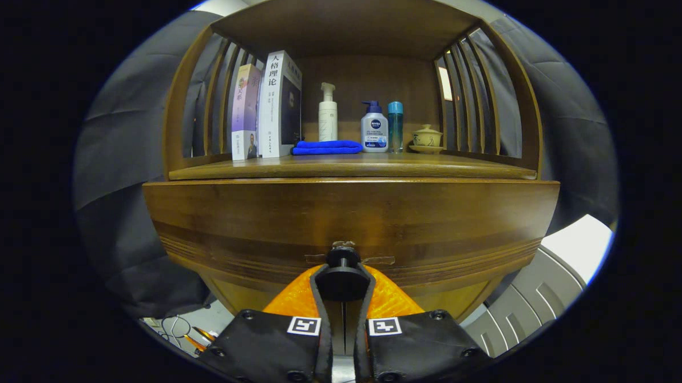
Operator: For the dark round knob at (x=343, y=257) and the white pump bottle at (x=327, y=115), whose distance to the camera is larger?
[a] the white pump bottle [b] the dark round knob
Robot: a
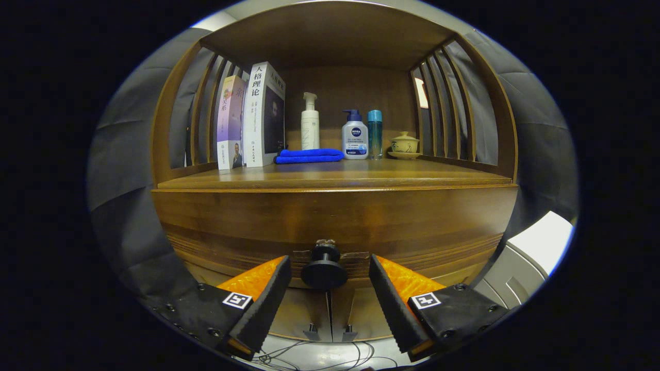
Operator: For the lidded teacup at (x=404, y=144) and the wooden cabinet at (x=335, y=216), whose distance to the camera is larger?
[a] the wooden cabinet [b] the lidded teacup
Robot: b
